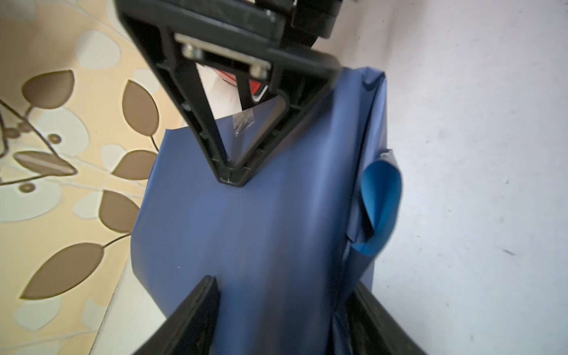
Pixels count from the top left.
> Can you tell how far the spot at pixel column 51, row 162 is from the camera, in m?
Somewhere near 0.363 meters.
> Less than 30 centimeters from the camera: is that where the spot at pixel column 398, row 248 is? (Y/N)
Y
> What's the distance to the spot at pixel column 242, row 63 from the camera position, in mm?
Roughly 66 millimeters from the viewpoint.
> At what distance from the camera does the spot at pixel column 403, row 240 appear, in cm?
Looks like 11.9 centimeters.
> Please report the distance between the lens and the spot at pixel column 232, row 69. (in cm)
Around 6.6 centimeters.
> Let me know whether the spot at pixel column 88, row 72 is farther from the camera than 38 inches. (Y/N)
N
